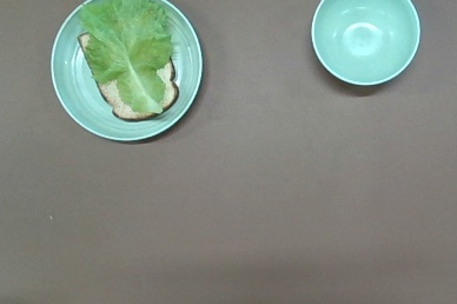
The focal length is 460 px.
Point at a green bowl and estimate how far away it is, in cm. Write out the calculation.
Position in the image: (366, 21)
Opposite edges: (311, 31), (419, 31)
Apparent size = 419 - 311 = 108 px
True size ≈ 13.5 cm
Distance = focal length × true size / apparent size = 460 × 13.5 / 108 = 57.5 cm
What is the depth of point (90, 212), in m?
0.621
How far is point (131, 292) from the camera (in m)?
0.620
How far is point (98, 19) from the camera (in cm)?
58.4
